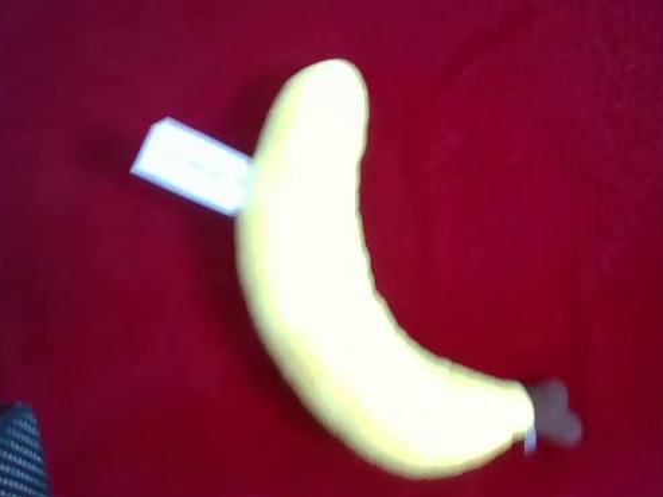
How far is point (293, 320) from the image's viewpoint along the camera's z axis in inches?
11.86

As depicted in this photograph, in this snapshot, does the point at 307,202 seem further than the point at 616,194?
No

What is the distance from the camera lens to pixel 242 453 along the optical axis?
34.3 centimetres

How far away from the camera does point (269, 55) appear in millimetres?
335

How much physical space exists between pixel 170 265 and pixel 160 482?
0.09 metres

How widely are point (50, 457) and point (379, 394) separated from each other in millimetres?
140

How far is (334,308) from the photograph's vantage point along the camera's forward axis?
303 millimetres

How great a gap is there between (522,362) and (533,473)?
48 millimetres

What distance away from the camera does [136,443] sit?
34.1cm

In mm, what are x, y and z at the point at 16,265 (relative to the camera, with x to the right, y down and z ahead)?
(-126, 7, 335)

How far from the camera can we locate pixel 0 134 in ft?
1.09

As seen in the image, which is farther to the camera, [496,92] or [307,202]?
[496,92]

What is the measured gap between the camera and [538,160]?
13.59 inches

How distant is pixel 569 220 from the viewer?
0.35 meters

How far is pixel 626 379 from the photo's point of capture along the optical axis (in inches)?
13.83

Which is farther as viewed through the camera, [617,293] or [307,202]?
[617,293]

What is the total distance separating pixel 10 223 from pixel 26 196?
0.49 inches

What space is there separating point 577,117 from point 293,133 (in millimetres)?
125

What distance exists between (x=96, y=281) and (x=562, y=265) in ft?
0.64

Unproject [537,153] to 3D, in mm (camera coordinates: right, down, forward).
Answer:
(87, -40, 345)

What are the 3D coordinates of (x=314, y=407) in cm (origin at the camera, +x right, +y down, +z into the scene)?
(-0.7, 6.2, 31.6)
